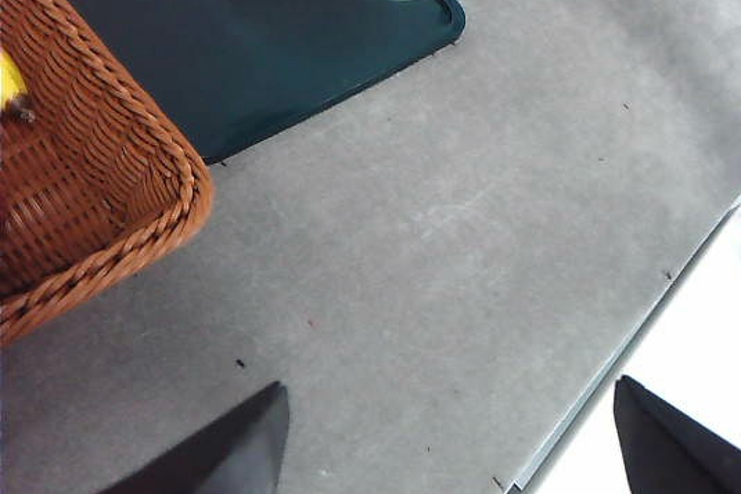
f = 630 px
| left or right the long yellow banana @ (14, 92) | left |
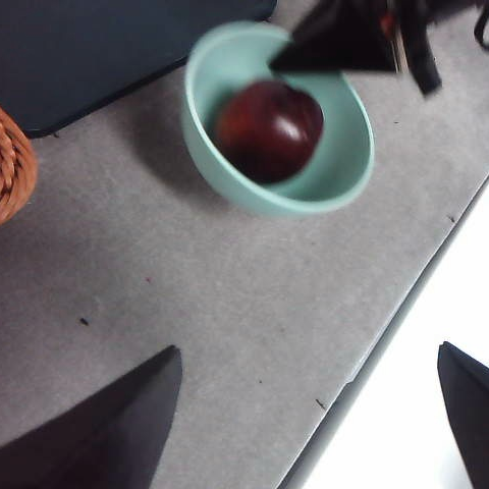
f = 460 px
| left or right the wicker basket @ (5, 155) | left |
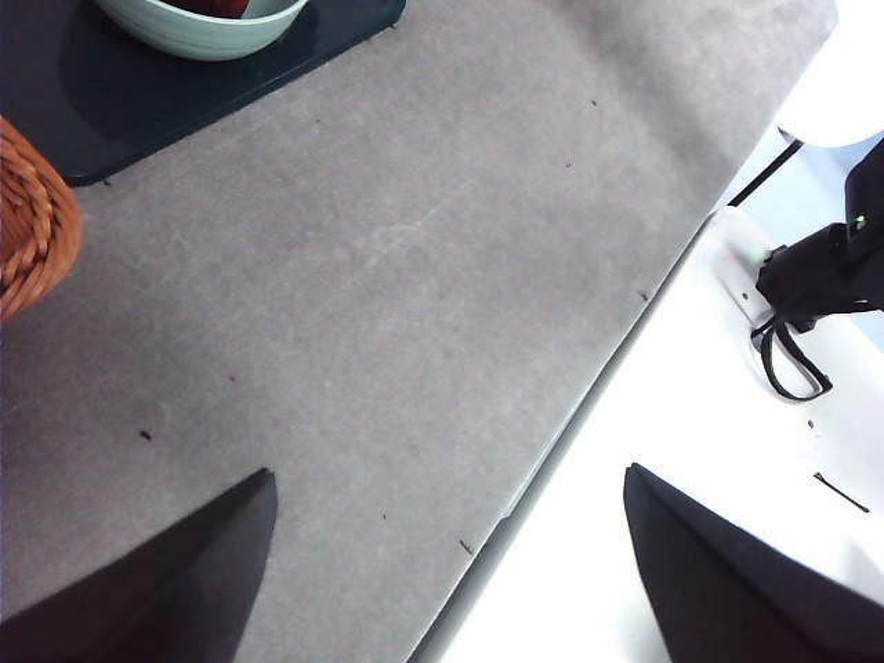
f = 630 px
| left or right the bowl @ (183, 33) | left |
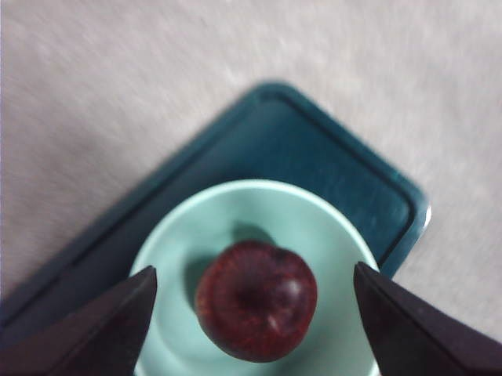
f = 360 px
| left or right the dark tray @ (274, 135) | right |
